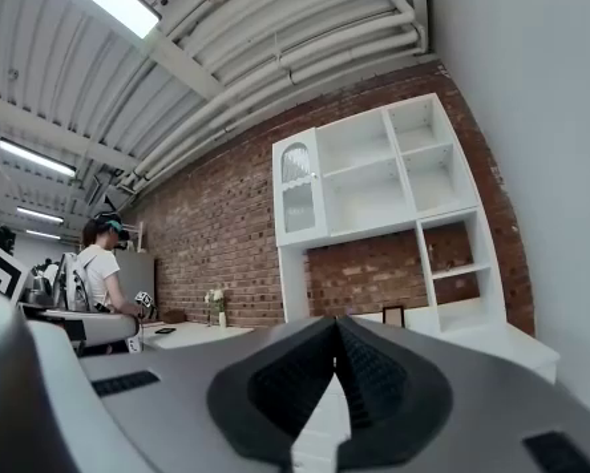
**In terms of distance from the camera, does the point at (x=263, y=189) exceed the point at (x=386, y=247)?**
Yes

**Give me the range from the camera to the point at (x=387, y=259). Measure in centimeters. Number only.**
105.6

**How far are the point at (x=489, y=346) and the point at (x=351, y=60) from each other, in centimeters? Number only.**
177.8

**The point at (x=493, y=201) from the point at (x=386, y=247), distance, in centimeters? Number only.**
69.7

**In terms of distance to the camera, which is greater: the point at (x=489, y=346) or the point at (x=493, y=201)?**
point at (x=493, y=201)

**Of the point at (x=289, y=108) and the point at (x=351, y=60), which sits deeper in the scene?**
point at (x=289, y=108)

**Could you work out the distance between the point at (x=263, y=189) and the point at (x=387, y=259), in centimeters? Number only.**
108.3

